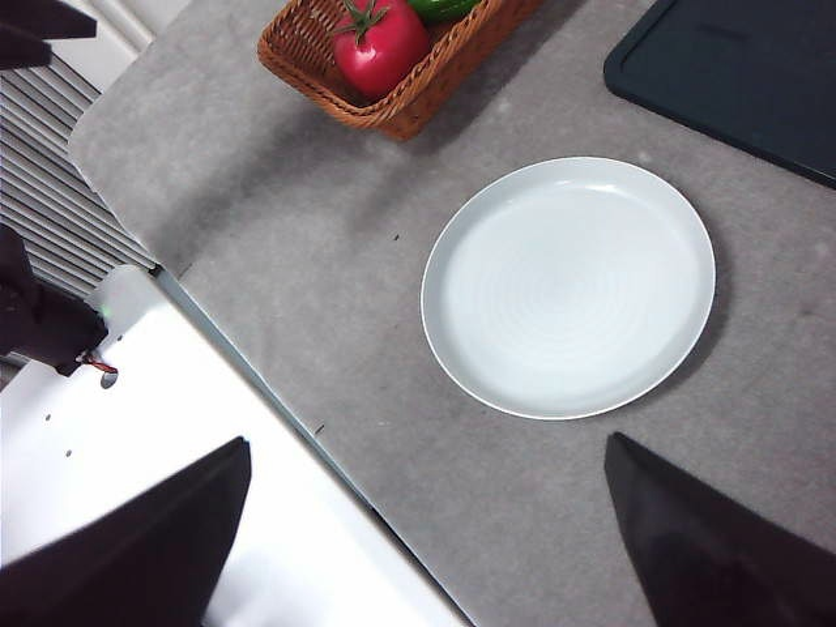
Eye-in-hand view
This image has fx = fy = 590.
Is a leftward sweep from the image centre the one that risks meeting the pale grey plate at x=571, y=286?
no

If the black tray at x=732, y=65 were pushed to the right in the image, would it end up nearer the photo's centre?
no

